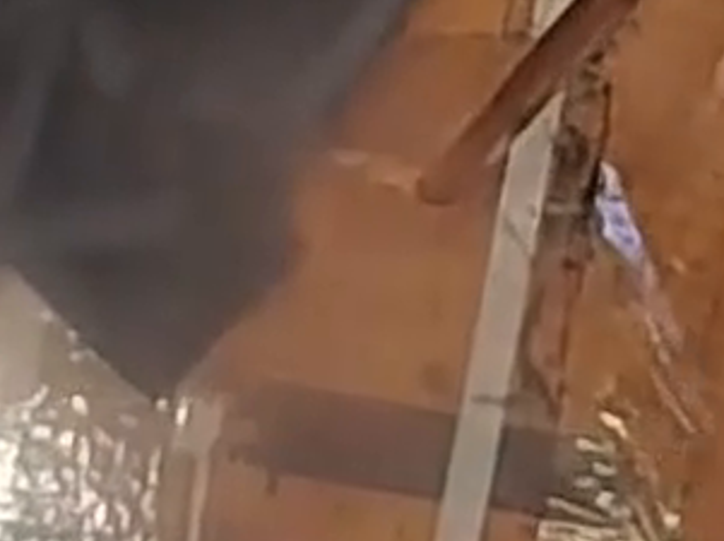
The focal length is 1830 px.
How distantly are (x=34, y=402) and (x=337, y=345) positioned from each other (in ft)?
0.209

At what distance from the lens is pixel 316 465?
15.30 inches

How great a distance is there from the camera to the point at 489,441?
0.389m

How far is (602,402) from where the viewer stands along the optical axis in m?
0.392

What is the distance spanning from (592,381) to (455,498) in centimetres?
3.8

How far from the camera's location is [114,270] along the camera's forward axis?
38.3 centimetres

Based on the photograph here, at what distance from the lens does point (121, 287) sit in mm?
383

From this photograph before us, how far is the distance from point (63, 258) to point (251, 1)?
66mm

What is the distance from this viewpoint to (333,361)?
1.273ft

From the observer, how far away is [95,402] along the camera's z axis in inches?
15.17

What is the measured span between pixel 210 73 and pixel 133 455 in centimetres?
8.1

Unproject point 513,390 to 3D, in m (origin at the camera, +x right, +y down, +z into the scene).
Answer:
(0.032, 0.025, 0.389)

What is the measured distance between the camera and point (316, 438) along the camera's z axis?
0.388 metres

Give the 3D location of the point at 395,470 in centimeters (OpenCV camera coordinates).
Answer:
(0.7, 4.2, 39.0)

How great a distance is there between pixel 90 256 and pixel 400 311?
0.066 metres

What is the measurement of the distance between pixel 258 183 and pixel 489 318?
57 mm

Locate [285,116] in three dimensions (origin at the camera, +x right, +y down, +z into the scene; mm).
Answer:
(-16, -32, 380)

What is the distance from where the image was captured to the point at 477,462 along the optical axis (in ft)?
1.276
